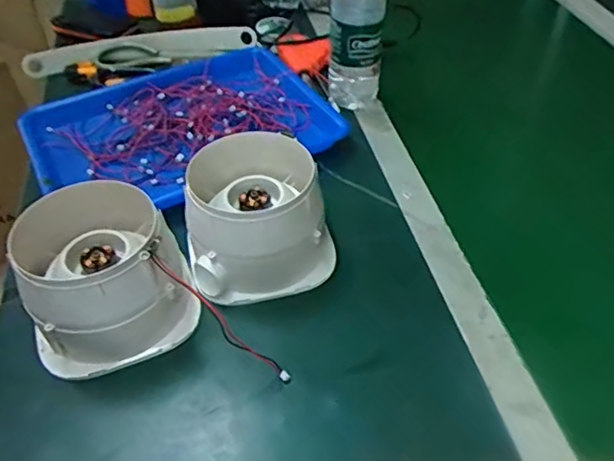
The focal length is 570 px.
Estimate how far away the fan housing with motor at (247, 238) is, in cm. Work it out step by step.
Endpoints: (257, 131), (257, 302)
Actual size ~ 16.1 cm
Size in pixels = 302 - 131 = 171 px
Distance from the camera = focal length * actual size / size in pixels = 570 * 16.1 / 171 = 53.7 cm
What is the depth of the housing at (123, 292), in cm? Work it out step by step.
Endpoints: (71, 184), (129, 366)
Actual size ~ 16.3 cm
Size in pixels = sqrt((129 - 71)**2 + (366 - 184)**2) = 191 px
Distance from the camera = focal length * actual size / size in pixels = 570 * 16.3 / 191 = 48.6 cm
